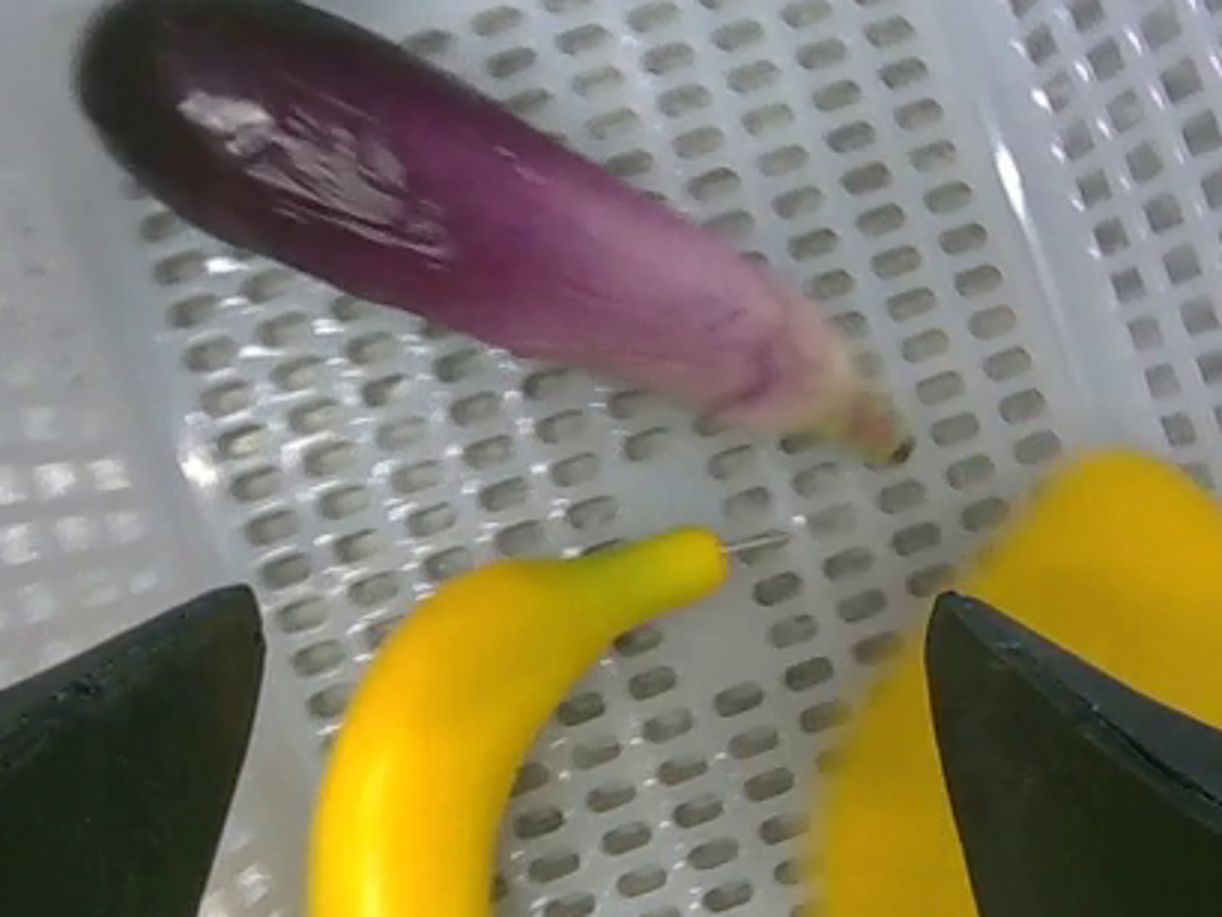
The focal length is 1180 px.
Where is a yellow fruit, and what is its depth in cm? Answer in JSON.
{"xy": [1121, 563], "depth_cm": 23.1}
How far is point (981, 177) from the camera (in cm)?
25.1
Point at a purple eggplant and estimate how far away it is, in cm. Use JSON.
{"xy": [291, 129], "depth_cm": 19.6}
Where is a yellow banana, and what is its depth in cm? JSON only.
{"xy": [464, 682], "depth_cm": 21.4}
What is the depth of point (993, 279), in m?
0.251
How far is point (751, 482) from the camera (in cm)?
24.8
